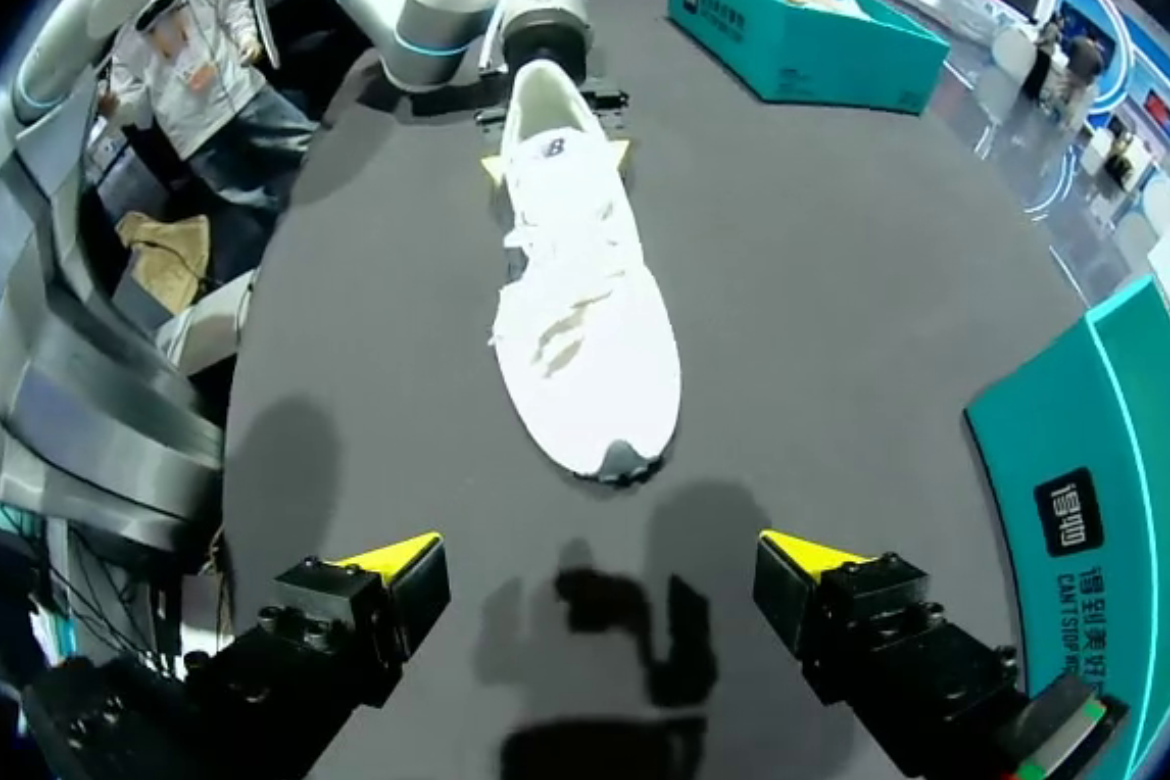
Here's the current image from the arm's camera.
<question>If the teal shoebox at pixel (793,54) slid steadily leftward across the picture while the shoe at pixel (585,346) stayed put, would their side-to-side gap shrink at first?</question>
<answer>yes</answer>
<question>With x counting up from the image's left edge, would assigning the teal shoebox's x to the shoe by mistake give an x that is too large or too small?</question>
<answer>too large</answer>
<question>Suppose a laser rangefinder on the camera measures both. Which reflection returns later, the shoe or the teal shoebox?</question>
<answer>the teal shoebox</answer>
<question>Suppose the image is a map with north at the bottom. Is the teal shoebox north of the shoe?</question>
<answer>no</answer>
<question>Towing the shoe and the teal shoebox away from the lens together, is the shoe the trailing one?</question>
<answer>yes</answer>
